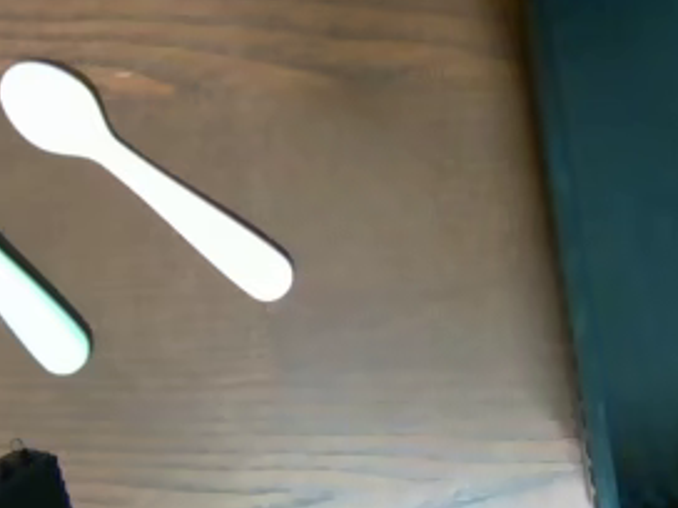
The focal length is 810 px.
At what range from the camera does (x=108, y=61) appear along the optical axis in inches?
14.88

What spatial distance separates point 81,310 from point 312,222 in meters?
0.109

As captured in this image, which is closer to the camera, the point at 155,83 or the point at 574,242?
the point at 574,242

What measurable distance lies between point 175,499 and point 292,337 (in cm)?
8.6

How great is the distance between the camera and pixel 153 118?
1.232 feet

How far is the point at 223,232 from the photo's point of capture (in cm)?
36.8

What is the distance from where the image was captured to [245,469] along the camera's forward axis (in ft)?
1.204

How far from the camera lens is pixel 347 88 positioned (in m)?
0.370

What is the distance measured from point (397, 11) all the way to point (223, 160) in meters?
0.105

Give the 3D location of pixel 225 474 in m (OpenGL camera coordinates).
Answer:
(-0.048, -0.096, -0.367)

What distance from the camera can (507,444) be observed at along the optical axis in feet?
1.178

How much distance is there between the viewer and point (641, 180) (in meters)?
0.354

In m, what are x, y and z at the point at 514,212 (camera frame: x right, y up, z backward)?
(0.080, 0.019, -0.363)

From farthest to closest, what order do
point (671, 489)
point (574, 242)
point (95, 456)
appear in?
1. point (95, 456)
2. point (671, 489)
3. point (574, 242)

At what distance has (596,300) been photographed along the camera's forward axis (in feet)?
1.162

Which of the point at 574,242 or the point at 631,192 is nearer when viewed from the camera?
the point at 574,242

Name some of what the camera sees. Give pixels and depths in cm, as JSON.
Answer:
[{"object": "white spoon", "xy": [213, 235], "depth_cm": 36.9}]

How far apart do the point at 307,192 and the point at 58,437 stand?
15.2cm
